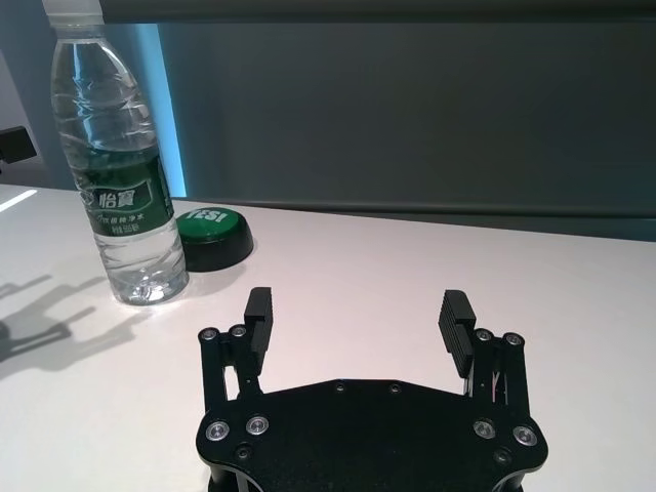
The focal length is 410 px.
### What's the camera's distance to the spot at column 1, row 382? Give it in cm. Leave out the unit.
27.1

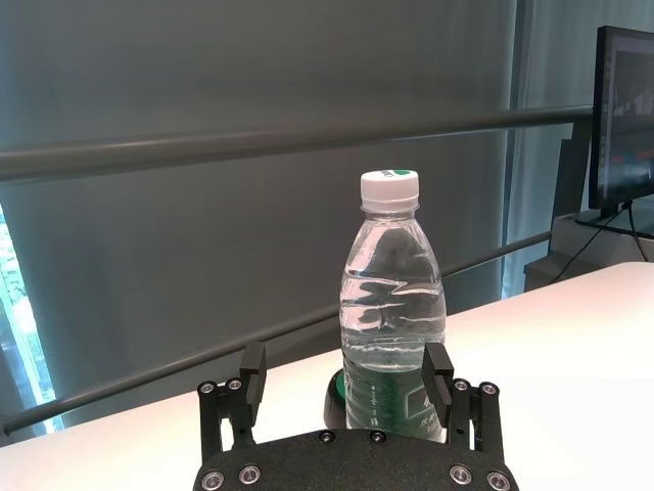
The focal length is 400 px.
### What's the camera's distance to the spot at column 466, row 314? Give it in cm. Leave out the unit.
52.8

